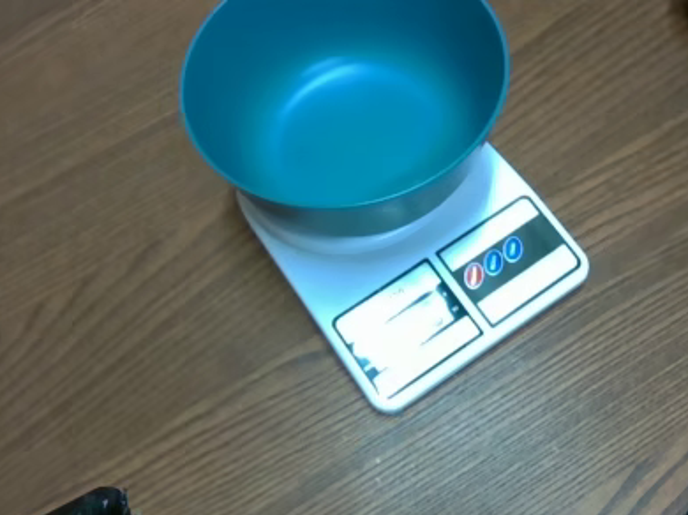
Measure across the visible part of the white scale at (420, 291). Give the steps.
Actual size ≈ 15.0 cm
Opposite edges: (310, 310), (515, 173)
Size in pixels = √((515 - 310)² + (310 - 173)²) = 247 px
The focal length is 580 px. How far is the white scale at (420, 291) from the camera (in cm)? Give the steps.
Depth = focal length × actual size / size in pixels = 580 × 15.0 / 247 = 35.2 cm
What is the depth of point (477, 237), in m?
0.339
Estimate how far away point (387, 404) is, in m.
0.313
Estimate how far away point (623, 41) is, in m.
0.415
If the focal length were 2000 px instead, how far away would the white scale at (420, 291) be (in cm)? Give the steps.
Depth = focal length × actual size / size in pixels = 2000 × 15.0 / 247 = 121.5 cm
